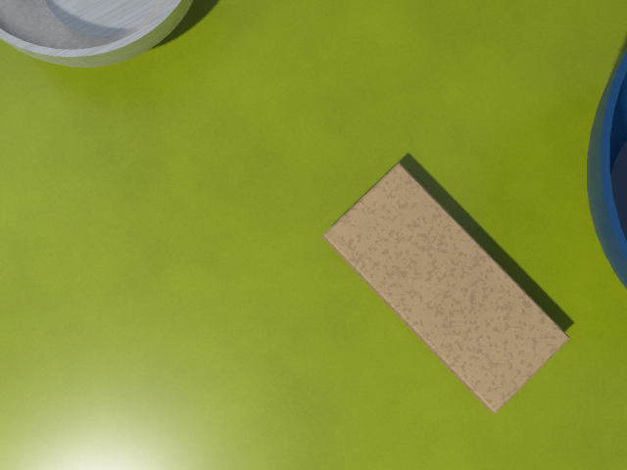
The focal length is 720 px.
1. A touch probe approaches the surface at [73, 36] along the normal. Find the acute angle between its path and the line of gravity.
37 deg
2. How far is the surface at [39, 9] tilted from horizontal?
38 deg
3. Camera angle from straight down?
6 deg
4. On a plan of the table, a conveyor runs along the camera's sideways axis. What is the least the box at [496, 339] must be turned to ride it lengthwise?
46 deg
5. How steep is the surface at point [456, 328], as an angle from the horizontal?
0 deg
